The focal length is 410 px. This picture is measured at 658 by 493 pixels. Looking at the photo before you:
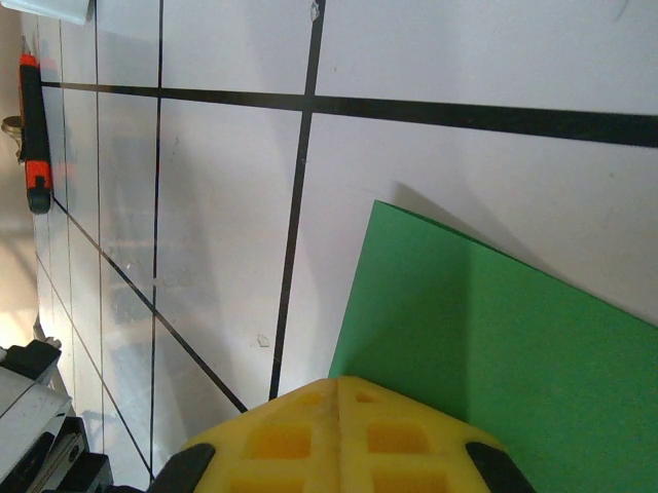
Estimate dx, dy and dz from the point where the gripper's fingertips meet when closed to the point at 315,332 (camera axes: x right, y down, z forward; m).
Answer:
(-0.006, -0.013, 0.013)

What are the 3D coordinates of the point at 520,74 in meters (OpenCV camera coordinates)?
(0.030, -0.027, 0.062)

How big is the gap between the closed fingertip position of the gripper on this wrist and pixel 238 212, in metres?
0.067

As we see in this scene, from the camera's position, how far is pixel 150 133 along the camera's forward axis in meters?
0.180

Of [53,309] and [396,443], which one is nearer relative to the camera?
[396,443]

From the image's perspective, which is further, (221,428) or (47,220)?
(47,220)

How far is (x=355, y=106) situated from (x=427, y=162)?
0.076ft

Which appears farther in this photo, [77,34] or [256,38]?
[77,34]

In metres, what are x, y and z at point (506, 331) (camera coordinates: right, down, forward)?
(0.028, 0.013, 0.065)

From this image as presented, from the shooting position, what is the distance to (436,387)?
74 mm

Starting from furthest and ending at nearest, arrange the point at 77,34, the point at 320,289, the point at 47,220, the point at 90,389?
the point at 47,220 > the point at 90,389 > the point at 77,34 > the point at 320,289

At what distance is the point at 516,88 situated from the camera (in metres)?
0.063

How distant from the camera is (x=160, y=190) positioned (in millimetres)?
176

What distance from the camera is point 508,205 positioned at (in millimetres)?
66

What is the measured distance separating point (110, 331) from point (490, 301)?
26.5 centimetres

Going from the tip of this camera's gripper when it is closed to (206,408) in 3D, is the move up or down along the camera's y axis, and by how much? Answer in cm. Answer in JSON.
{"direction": "down", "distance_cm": 2.8}

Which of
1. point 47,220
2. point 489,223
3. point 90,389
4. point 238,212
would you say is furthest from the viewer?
point 47,220

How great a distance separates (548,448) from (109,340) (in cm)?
27.4

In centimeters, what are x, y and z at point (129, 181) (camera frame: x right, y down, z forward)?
(-10.3, -3.6, 20.9)

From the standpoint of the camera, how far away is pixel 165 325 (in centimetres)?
18.8

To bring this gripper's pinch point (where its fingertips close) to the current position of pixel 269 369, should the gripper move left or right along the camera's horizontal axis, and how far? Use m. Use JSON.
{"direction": "left", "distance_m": 0.020}

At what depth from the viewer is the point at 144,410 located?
22.4 cm

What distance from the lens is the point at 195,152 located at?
14.8 centimetres

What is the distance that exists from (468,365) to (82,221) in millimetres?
307

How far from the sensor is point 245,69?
4.70 inches

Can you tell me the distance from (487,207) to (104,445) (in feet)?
1.144

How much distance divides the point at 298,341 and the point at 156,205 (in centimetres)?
10.9
